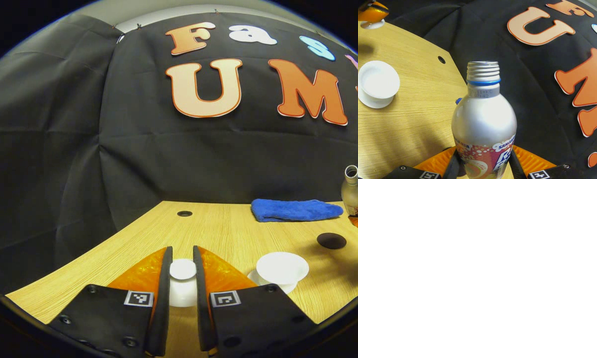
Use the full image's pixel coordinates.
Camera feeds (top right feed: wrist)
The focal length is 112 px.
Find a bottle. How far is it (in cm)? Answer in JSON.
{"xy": [484, 122], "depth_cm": 8.2}
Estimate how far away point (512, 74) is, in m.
0.436
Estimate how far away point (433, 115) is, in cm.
29.6
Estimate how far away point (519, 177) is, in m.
0.075
